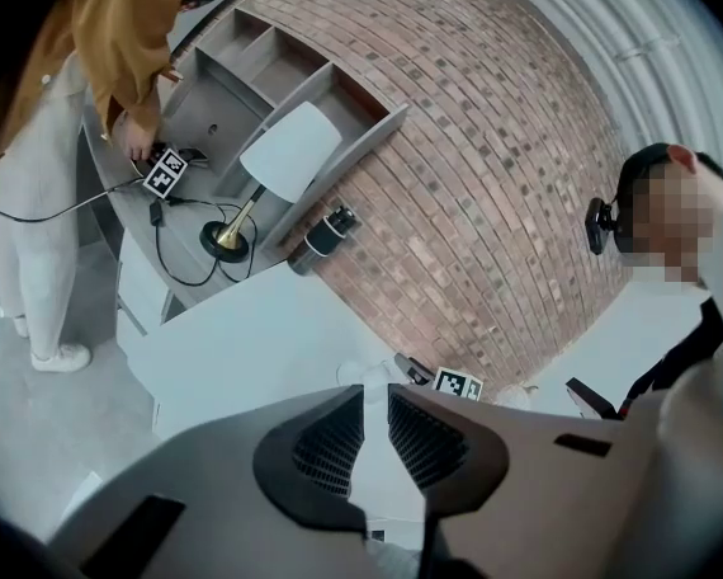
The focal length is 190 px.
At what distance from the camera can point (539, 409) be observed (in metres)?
0.669

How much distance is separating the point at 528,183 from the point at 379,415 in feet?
3.051

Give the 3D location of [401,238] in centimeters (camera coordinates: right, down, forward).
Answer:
(13.8, -18.0, 64.8)

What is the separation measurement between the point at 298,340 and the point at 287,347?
0.137ft

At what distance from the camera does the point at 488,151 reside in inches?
20.10

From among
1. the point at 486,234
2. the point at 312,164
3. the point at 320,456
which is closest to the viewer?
the point at 320,456

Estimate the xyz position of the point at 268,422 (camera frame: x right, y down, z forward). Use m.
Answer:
(-0.038, 0.052, 0.063)

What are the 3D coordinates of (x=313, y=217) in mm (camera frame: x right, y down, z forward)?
(-169, -253, 650)

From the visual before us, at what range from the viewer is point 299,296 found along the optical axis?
0.541 m

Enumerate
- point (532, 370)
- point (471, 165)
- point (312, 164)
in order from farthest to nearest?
1. point (532, 370)
2. point (471, 165)
3. point (312, 164)

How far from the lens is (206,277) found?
0.337 metres

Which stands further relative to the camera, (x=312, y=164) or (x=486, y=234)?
(x=486, y=234)

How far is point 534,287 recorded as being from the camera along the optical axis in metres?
0.650

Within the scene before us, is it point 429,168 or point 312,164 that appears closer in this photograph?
point 312,164

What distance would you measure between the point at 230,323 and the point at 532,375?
4.533 feet

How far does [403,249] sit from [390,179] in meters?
0.243

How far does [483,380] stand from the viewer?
83.6 cm

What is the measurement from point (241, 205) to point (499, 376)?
1393 mm

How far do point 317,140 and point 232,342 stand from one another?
1.303 ft

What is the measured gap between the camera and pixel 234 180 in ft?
1.723

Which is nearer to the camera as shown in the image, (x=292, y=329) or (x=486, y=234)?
(x=292, y=329)

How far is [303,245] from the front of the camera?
0.562 meters

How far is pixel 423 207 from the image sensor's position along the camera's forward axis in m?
0.606
